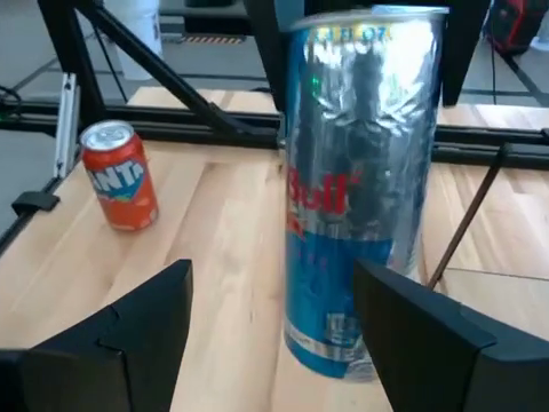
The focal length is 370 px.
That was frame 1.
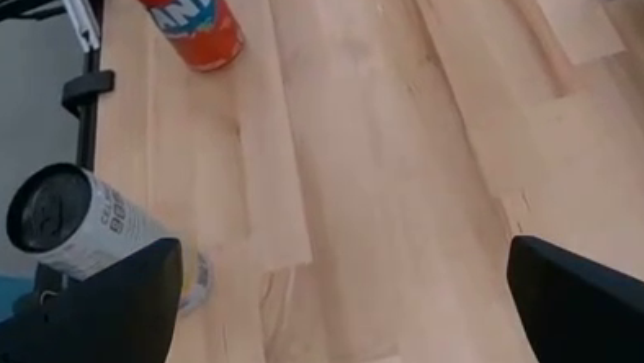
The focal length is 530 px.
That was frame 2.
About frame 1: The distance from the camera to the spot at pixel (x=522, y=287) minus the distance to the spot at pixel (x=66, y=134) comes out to -177mm.
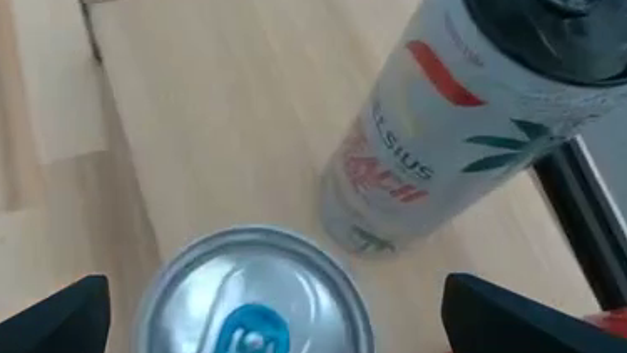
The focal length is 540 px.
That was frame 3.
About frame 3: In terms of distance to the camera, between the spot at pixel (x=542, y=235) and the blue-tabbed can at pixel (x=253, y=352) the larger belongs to the spot at pixel (x=542, y=235).
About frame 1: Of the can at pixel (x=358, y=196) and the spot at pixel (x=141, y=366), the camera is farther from the can at pixel (x=358, y=196).
